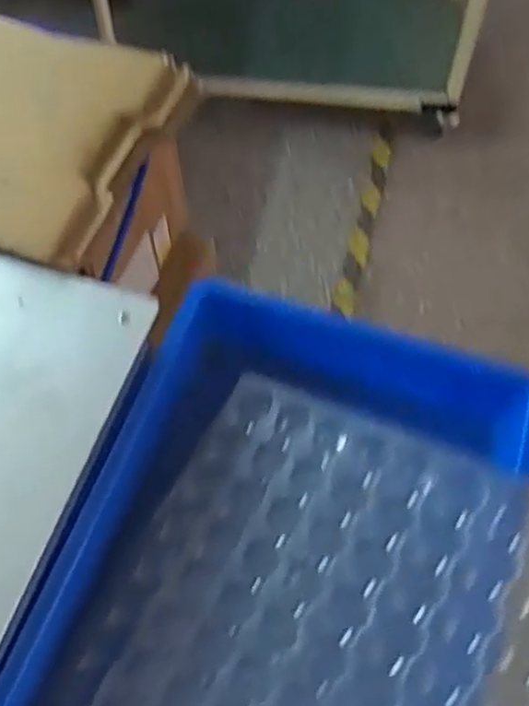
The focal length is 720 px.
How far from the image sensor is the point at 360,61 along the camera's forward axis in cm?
186.5

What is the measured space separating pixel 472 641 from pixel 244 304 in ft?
0.967

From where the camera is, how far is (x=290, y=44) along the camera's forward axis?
188.8 centimetres

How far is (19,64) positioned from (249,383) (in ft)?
1.244

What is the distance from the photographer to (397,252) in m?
1.487

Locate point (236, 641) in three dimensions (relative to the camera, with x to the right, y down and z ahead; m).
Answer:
(-0.020, 0.188, 0.487)

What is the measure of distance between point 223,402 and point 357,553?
164 millimetres

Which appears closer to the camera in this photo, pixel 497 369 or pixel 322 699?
pixel 322 699

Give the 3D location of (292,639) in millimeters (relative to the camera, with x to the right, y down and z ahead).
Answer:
(16, 182, 479)

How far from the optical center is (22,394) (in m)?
0.506

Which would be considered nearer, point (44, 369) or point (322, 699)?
point (322, 699)

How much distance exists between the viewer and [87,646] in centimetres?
50.2

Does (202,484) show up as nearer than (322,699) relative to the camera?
No

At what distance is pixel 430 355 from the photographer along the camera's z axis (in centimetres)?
58.6

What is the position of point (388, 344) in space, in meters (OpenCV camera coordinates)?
(0.099, -0.009, 0.594)

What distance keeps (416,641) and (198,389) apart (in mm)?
244

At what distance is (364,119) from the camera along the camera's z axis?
158.4 centimetres

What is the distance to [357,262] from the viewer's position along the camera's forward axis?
145.6 centimetres

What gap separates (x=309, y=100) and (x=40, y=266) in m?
1.176

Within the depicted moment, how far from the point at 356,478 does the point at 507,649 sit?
143 mm

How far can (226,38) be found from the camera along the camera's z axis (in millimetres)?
1865
